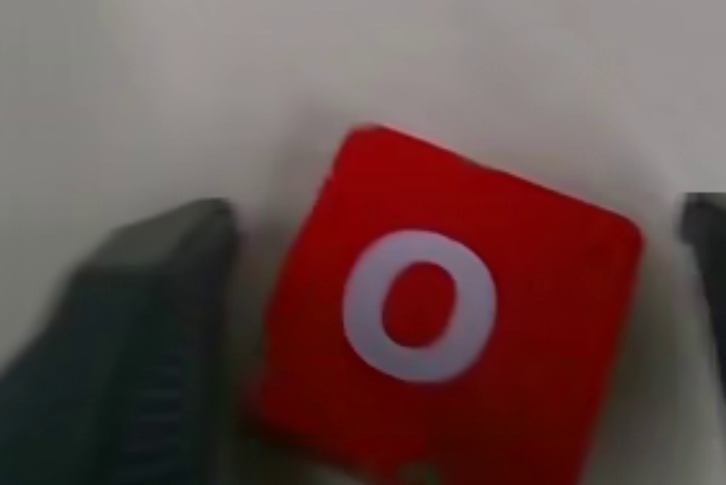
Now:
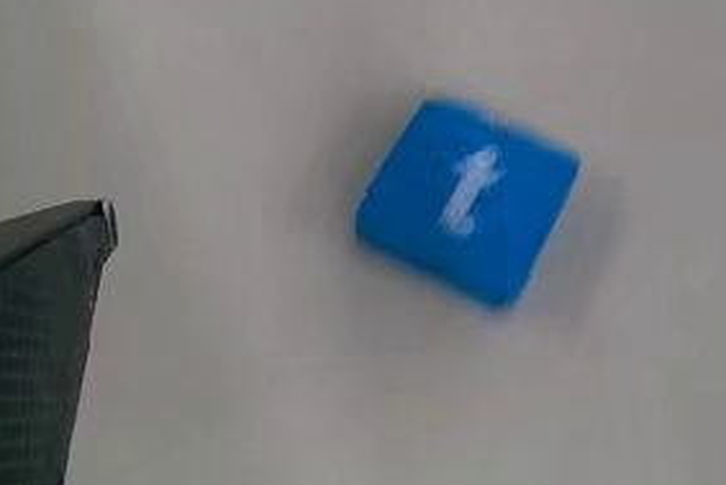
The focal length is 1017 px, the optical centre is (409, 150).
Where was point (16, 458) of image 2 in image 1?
on the gripper
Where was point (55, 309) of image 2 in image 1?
on the gripper
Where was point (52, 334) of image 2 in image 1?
on the gripper
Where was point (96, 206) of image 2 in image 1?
on the gripper
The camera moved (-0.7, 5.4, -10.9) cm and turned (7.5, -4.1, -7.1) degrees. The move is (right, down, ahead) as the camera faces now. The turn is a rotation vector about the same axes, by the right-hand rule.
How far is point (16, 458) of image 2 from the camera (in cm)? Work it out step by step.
In image 1: it moves with the camera, so can't triangulate
Depth ≈ 7.6 cm
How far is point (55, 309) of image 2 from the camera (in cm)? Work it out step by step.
In image 1: it moves with the camera, so can't triangulate
Depth ≈ 8.8 cm
